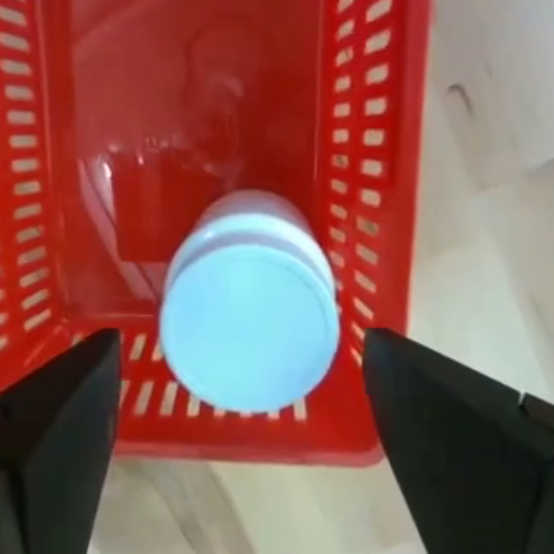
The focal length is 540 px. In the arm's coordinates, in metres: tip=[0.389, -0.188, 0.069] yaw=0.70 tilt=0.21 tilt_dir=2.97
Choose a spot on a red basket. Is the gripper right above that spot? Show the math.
Red basket: at (19, 87)
Spot straight below the gripper: (256, 356)
Offset right in the image ≈ -0.074 m
Offset up in the image ≈ 0.060 m
Image right, in the arm's axes = (cos(yaw), sin(yaw)) = (cos(0.70), sin(0.70)) = (0.765, 0.644)
Image up, in the arm's axes = (-sin(yaw), cos(yaw)) = (-0.644, 0.765)
Move = offset right × image right + offset up × image up = -0.074 × (0.765, 0.644) + 0.060 × (-0.644, 0.765) = (-0.095, -0.002) m
Goal = tip + move = (0.389, -0.188) + (-0.095, -0.002) = (0.294, -0.190) m
Length of the move = √((-0.095)² + (-0.002)²) = 0.095 m
Lined up (within 0.02 m)? 0.095 ≥ 0.02, so no
